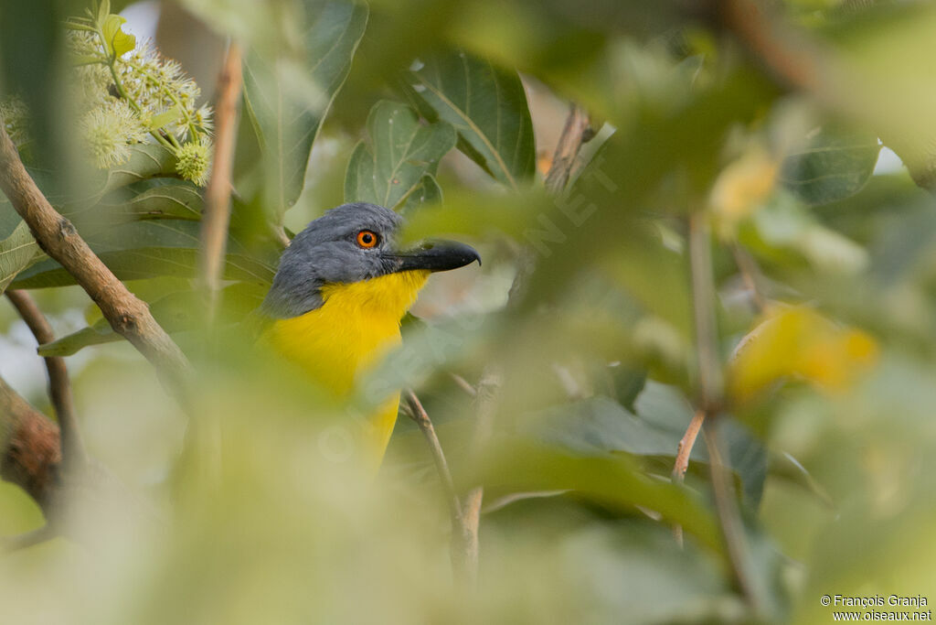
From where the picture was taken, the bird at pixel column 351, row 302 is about 45 cm away.
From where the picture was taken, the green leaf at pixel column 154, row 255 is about 35 cm away.
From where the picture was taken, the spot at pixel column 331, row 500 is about 20 cm away.
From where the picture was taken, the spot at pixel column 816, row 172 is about 36 cm away.
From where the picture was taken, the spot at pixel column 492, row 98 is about 37 cm away.
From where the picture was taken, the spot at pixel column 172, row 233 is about 35 cm away.
